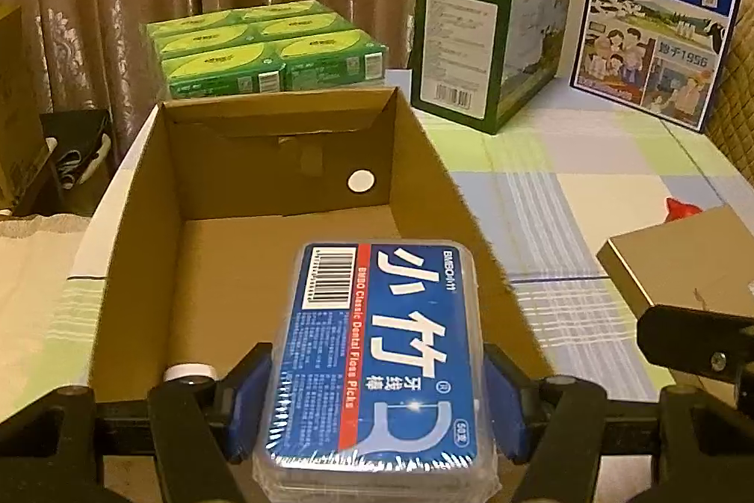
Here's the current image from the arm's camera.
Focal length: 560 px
Would a 3cm slot accommodate the blue label widthwise? nope
Tell which is farther away: the open brown cardboard box or the blue label. The open brown cardboard box is further away.
I'd like to know the distance between the blue label located at column 382, row 364 and the open brown cardboard box located at column 132, row 222. 26.2cm or so.
